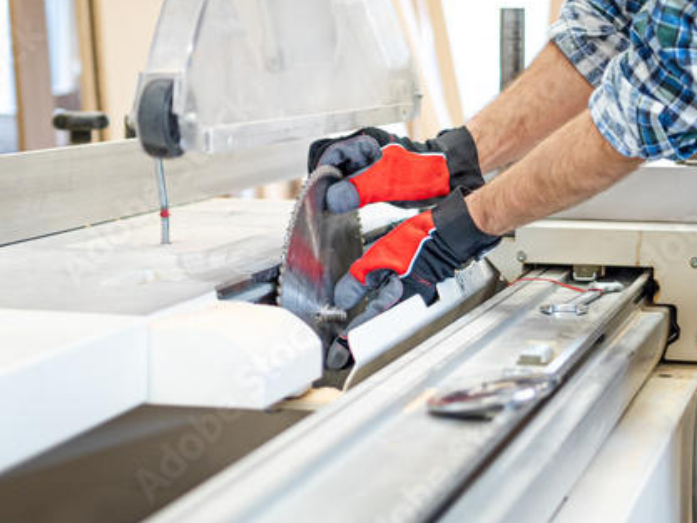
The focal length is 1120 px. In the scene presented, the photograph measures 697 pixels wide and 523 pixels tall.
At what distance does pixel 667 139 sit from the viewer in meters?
1.15

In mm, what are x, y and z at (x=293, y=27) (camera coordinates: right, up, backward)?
(-68, 289, -1369)

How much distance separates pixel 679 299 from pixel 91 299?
826 millimetres

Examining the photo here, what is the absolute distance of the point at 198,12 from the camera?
3.77 ft

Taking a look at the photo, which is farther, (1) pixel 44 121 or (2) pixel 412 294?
(1) pixel 44 121

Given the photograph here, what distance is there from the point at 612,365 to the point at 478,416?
1.03 ft

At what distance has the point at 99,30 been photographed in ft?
13.4

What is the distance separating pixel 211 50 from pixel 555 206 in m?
0.42

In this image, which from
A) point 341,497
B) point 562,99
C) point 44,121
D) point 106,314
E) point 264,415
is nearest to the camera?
point 341,497

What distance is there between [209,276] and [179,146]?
0.23 meters

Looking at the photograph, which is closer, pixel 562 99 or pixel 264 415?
pixel 264 415

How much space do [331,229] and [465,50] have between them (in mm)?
4136

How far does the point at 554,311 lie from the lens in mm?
1354

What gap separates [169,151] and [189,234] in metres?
0.52

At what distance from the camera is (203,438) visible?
54.8 inches

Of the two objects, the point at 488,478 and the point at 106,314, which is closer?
the point at 488,478

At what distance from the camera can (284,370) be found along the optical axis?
1.10 m

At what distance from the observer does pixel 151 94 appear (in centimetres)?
110

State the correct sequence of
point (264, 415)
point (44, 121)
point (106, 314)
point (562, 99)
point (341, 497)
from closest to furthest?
point (341, 497)
point (106, 314)
point (264, 415)
point (562, 99)
point (44, 121)

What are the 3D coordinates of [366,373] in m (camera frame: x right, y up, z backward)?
(0.02, -0.15, -1.53)

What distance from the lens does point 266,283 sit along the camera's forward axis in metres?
1.37

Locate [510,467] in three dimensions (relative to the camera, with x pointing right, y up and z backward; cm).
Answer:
(13, -16, -89)

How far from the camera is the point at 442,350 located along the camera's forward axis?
1179 millimetres
